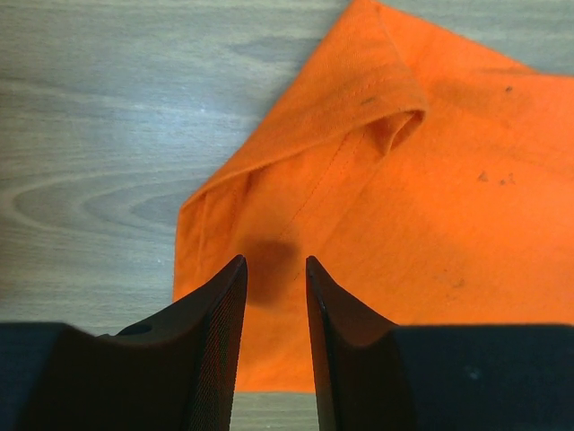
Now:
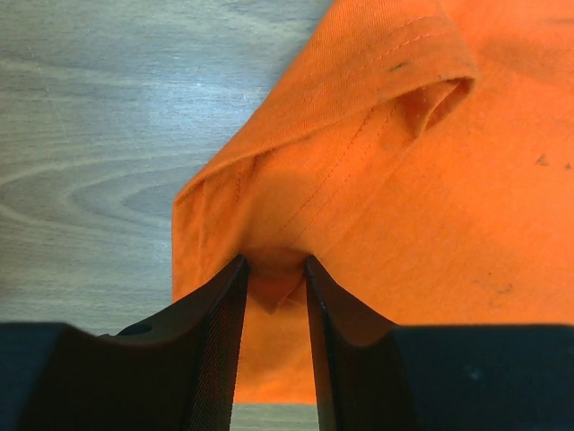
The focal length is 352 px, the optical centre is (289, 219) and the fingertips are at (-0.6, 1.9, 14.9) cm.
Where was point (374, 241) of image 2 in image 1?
[350, 243]
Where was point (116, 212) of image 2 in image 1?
[124, 219]
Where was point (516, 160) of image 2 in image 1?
[462, 176]
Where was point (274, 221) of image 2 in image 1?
[270, 226]
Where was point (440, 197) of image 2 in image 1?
[404, 206]
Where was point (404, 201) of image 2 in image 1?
[375, 209]
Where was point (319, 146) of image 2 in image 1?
[307, 163]
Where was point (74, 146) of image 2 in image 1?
[90, 161]
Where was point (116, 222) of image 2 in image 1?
[124, 228]
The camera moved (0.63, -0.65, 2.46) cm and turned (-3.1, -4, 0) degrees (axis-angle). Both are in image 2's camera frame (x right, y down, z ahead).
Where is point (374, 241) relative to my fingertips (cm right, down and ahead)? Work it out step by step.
In image 1: (350, 243)
Lens distortion: small
Corrected for the turn = (350, 243) rotated by (3.1, 4, 0) degrees = (376, 224)
Shift in y = 224 − 241 = -17 px
Pixels from centre = 224 − 219 = 5 px
Depth = (focal length × move down − pixels from centre × move ahead) ÷ shift = (352 × (-0.65) − 5 × 2.46) ÷ (-17) = (-228.8 − 12.3) ÷ (-17) = -241.1 ÷ (-17) = 14.2 cm
Right of the camera = (x − centre x) × depth ÷ focal length = (374 − 289) × 14.2 ÷ 352 = 3.4 cm
Down from the camera = (y − centre y) × depth ÷ focal length = (241 − 219) × 14.2 ÷ 352 = 0.9 cm
Offset = (right, down, depth) − fingertips = (3.4, 0.9, 14.2) − (-0.6, 1.9, 14.9) = (4.0, -1.0, -0.7) cm
Between the fingers? maybe
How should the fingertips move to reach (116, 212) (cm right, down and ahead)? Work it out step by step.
In image 1: (124, 219)
Lens distortion: small
Corrected for the turn = (124, 219) rotated by (3.1, 4, 0) degrees = (153, 200)
Shift in x = 153 − 116 = 37 px
Pixels from centre = 153 − 289 = -136 px
Depth = (focal length × move right − pixels from centre × move ahead) ÷ shift = (352 × 0.63 − (-136) × 2.46) ÷ 37 = (221.76 − (-334.56)) ÷ 37 = 556.32 ÷ 37 = 15.0 cm
Right of the camera = (x − centre x) × depth ÷ focal length = (116 − 289) × 15.0 ÷ 352 = -7.4 cm
Down from the camera = (y − centre y) × depth ÷ focal length = (212 − 219) × 15.0 ÷ 352 = -0.3 cm
Offset = (right, down, depth) − fingertips = (-7.4, -0.3, 15.0) − (-0.6, 1.9, 14.9) = (-6.8, -2.2, 0.1) cm
Between the fingers? no
